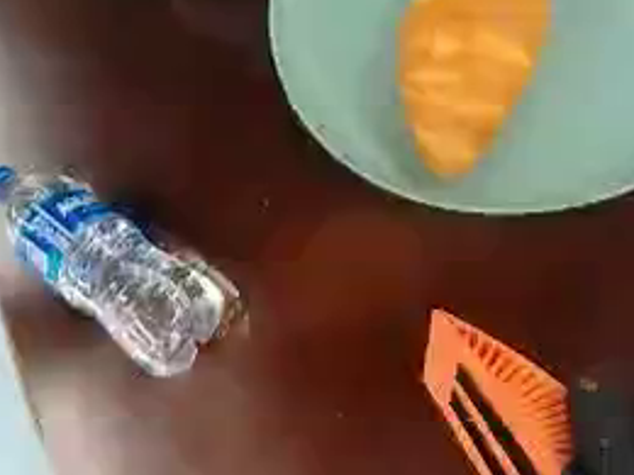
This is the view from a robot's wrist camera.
Estimate the camera's range to the blue cap at (1, 183).
Answer:
approximately 0.363 metres
In this photo, does the spot at (320, 110) lie less than 0.2 metres from the point the shot was taken from? Reply YES or NO.
Answer:
NO
The spot at (118, 171) or the spot at (505, 110): which one is farther away from the camera?
Answer:
the spot at (118, 171)
What depth does the camera see the spot at (193, 249) at?
Answer:
approximately 0.372 metres
I need to know which is nearer the camera, the spot at (291, 213) or the spot at (420, 79).
Answer:
the spot at (420, 79)
